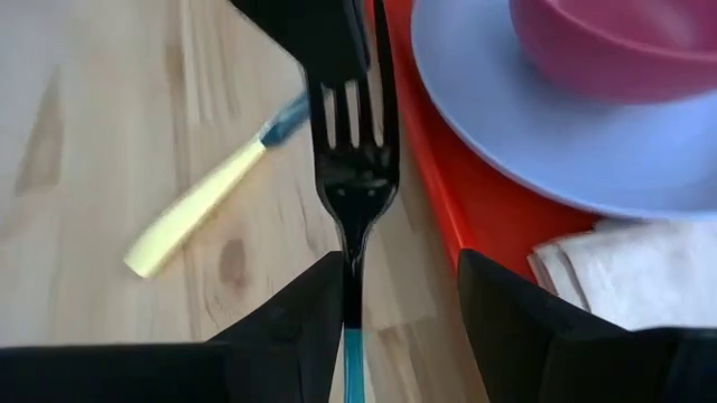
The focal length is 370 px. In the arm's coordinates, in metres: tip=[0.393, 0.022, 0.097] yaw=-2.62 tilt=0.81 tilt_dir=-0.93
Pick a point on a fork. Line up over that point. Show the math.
Fork: pixel (357, 157)
Going straight down, the gripper lands at: (406, 315)
Error right in the picture ≈ -0.010 m
Error up in the picture ≈ 0.029 m
Picture right, in the arm's axes = (cos(yaw), sin(yaw)) = (cos(-2.62), sin(-2.62)) = (-0.867, -0.498)
Picture up, in the arm's axes = (-sin(yaw), cos(yaw)) = (0.498, -0.867)
Move = error right · picture right + error up · picture up = -0.010 · (-0.867, -0.498) + 0.029 · (0.498, -0.867) = (0.023, -0.020) m
New position = tip + move = (0.393, 0.022) + (0.023, -0.020) = (0.416, 0.002) m
Distance to move = √(0.023² + (-0.020)²) = 0.030 m
Lined up to begin with (within 0.02 m)? 0.030 ≥ 0.02, so no
